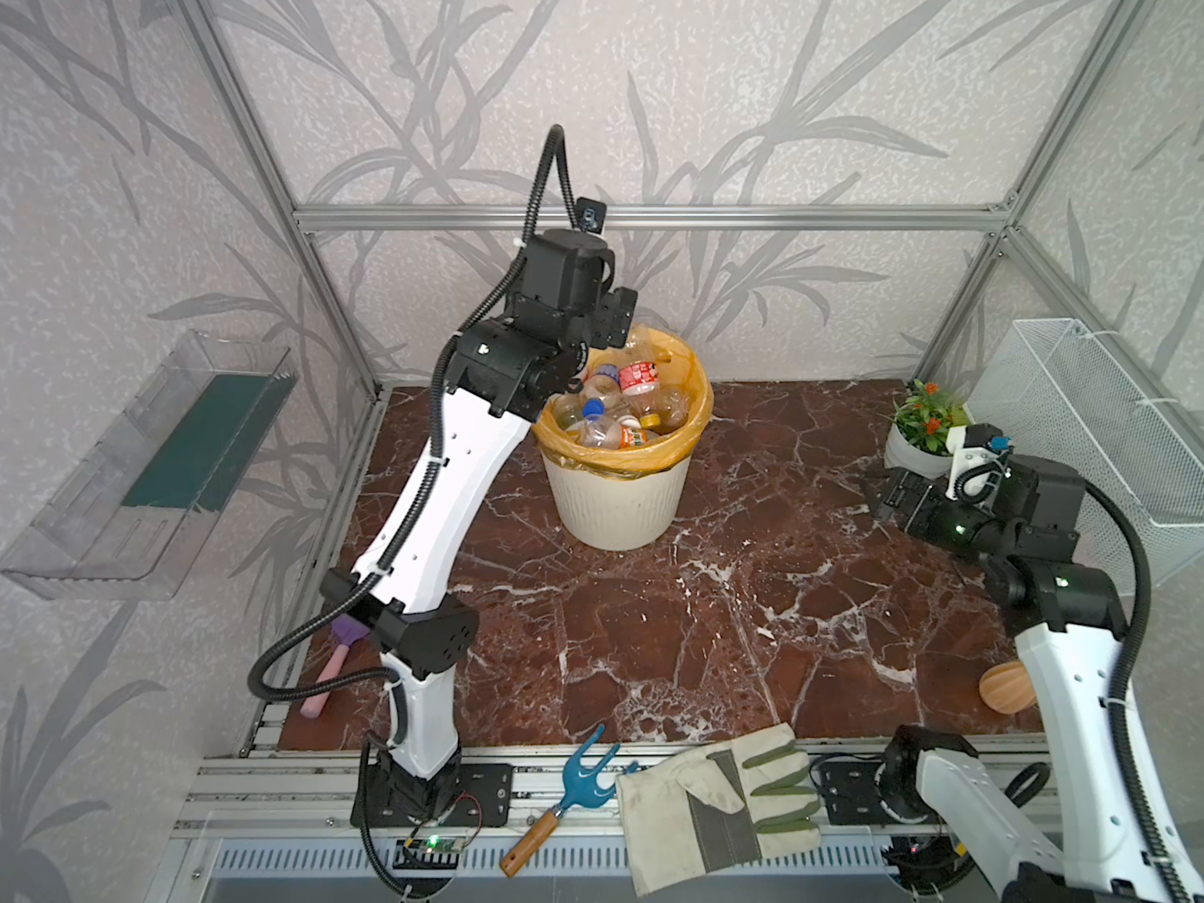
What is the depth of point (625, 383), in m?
0.85
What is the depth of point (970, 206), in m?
0.96
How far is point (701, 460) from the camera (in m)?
1.11
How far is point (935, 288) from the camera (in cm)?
109.8
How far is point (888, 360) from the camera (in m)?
1.24
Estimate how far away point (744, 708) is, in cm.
82.3
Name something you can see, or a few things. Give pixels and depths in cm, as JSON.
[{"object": "beige green work glove", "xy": [752, 796], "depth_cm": 74.0}]
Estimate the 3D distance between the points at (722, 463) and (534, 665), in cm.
49.9
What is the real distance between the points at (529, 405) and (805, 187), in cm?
71.6
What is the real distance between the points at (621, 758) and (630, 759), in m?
0.01
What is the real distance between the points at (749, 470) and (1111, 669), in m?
0.67
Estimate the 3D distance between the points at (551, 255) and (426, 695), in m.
0.43
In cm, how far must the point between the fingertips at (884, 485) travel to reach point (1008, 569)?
23.3
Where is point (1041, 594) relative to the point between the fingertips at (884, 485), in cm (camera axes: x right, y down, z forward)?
1.4, 6.8, -25.9
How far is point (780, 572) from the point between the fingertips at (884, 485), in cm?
28.3
